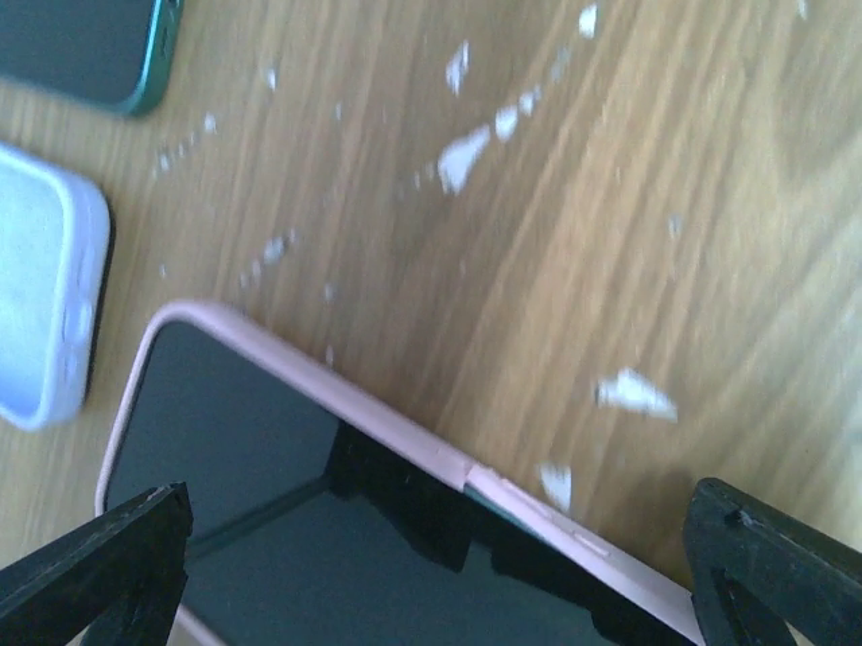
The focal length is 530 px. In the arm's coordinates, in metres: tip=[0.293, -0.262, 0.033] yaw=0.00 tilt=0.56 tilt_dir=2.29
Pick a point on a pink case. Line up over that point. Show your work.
Pink case: at (666, 599)
Spot straight below the gripper: (456, 495)
Offset right in the picture ≈ 0.039 m
Offset up in the picture ≈ -0.016 m
Picture right, in the arm's axes = (cos(yaw), sin(yaw)) = (cos(0.00), sin(0.00)) = (1.000, 0.000)
Picture up, in the arm's axes = (-sin(yaw), cos(yaw)) = (0.000, 1.000)
Move = offset right · picture right + offset up · picture up = 0.039 · (1.000, 0.000) + (-0.016) · (0.000, 1.000) = (0.039, -0.016) m
Goal = tip + move = (0.293, -0.262) + (0.039, -0.016) = (0.332, -0.278) m
Length of the move = √(0.039² + (-0.016)²) = 0.042 m
Lined up to begin with (within 0.02 m)? 0.042 ≥ 0.02, so no
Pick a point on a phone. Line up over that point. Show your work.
Phone: at (100, 53)
Spot straight below the gripper: (456, 495)
Offset right in the picture ≈ -0.098 m
Offset up in the picture ≈ 0.108 m
Picture right, in the arm's axes = (cos(yaw), sin(yaw)) = (cos(0.00), sin(0.00)) = (1.000, 0.000)
Picture up, in the arm's axes = (-sin(yaw), cos(yaw)) = (0.000, 1.000)
Move = offset right · picture right + offset up · picture up = -0.098 · (1.000, 0.000) + 0.108 · (0.000, 1.000) = (-0.098, 0.108) m
Goal = tip + move = (0.293, -0.262) + (-0.098, 0.108) = (0.195, -0.154) m
Length of the move = √((-0.098)² + 0.108²) = 0.146 m
Lined up to begin with (within 0.02 m)? 0.146 ≥ 0.02, so no
